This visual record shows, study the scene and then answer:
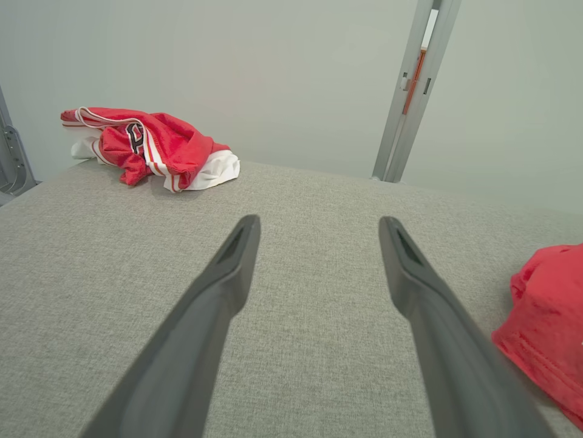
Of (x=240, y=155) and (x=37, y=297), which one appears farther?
(x=240, y=155)

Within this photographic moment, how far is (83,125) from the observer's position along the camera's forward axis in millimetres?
378

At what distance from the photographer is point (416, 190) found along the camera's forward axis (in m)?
0.44

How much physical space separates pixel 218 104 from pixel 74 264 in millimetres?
559

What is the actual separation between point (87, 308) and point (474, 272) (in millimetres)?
338

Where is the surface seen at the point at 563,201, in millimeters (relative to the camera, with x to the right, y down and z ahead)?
(733, -46, 737)

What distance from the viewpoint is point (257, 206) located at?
34.8cm

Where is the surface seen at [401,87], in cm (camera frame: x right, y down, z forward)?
(25.1, -30.1, 65.1)

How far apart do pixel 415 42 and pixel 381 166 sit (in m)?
0.29

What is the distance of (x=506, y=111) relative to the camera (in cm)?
64.2

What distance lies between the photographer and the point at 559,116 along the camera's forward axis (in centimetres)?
63.1

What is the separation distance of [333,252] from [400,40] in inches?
21.78

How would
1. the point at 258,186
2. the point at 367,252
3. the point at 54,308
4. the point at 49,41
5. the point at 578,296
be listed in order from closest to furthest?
the point at 578,296
the point at 54,308
the point at 367,252
the point at 258,186
the point at 49,41

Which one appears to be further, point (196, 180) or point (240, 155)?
point (240, 155)

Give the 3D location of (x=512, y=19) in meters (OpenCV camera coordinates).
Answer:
(0.451, -0.408, 0.549)

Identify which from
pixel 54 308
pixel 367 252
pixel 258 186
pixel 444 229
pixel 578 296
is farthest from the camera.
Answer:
pixel 258 186

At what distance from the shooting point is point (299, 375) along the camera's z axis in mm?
196

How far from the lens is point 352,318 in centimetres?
23.2

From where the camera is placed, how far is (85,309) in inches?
8.76

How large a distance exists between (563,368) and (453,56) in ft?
2.10

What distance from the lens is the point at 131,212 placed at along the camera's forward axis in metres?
0.32

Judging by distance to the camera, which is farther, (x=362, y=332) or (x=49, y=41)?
(x=49, y=41)
